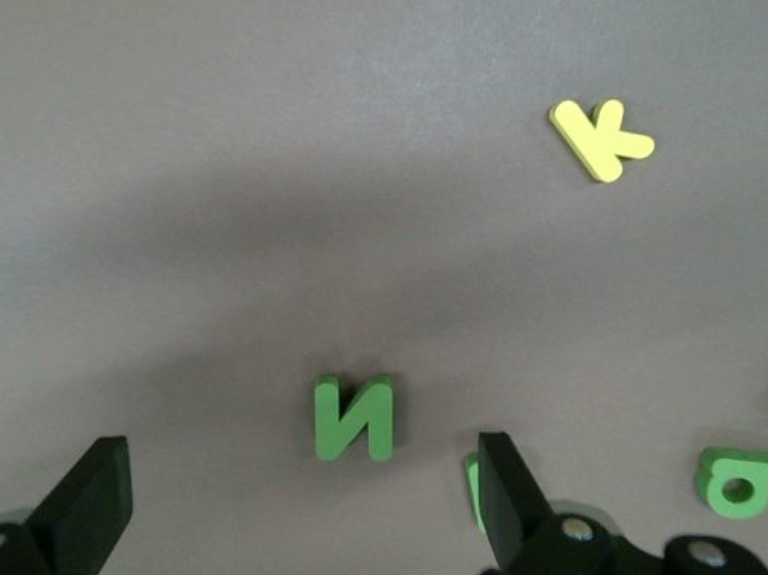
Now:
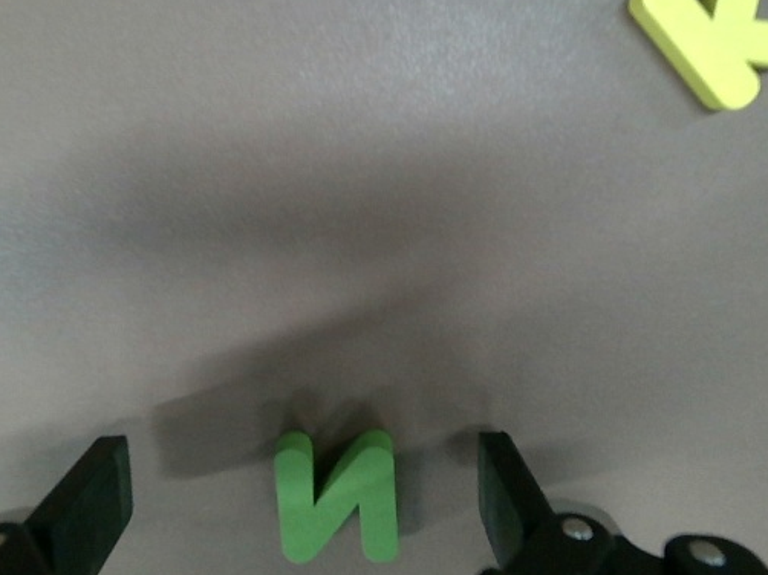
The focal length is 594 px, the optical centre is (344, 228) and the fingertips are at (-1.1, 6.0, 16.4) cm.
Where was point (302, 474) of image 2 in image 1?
[331, 400]
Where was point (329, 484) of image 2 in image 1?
[349, 407]
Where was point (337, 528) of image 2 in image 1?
[353, 437]
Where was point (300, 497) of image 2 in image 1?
[329, 416]
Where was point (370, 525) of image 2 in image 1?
[375, 436]
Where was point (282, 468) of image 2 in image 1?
[319, 396]
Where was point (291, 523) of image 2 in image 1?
[322, 433]
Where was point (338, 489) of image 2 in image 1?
[355, 411]
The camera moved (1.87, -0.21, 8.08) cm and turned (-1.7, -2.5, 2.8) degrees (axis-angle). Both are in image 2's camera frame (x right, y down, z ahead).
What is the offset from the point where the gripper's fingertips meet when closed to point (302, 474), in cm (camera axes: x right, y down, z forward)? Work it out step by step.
In image 1: (331, 400)
Lens distortion: small
Corrected for the turn = (331, 400) rotated by (1.7, 2.5, -2.8) degrees = (365, 381)
Shift in y = 381 − 474 = -93 px
Pixels from centre = 381 − 228 = 153 px
Depth = (focal length × move down − pixels from centre × move ahead) / shift = (594 × (-0.21) − 153 × 8.08) / (-93) = (-124.74 − 1236.24) / (-93) = -1360.98 / (-93) = 14.6 cm
Right of the camera = (x − centre x) × depth / focal length = (302 − 344) × 14.6 / 594 = -1.0 cm
Down from the camera = (y − centre y) × depth / focal length = (474 − 228) × 14.6 / 594 = 6.0 cm
Offset = (right, down, depth) − fingertips = (-1.0, 6.0, 14.6) − (-1.1, 6.0, 16.4) = (0.1, 0.0, -1.8) cm
Between the fingers? yes
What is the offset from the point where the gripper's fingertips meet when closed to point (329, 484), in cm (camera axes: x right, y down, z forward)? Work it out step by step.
In image 1: (349, 407)
Lens distortion: small
Corrected for the turn = (349, 407) rotated by (1.7, 2.5, -2.8) degrees = (383, 387)
Shift in y = 387 − 484 = -97 px
Pixels from centre = 387 − 228 = 159 px
Depth = (focal length × move down − pixels from centre × move ahead) / shift = (594 × (-0.21) − 159 × 8.08) / (-97) = (-124.74 − 1284.72) / (-97) = -1409.46 / (-97) = 14.5 cm
Right of the camera = (x − centre x) × depth / focal length = (329 − 344) × 14.5 / 594 = -0.4 cm
Down from the camera = (y − centre y) × depth / focal length = (484 − 228) × 14.5 / 594 = 6.2 cm
Offset = (right, down, depth) − fingertips = (-0.4, 6.2, 14.5) − (-1.1, 6.0, 16.4) = (0.7, 0.2, -1.9) cm
Between the fingers? yes
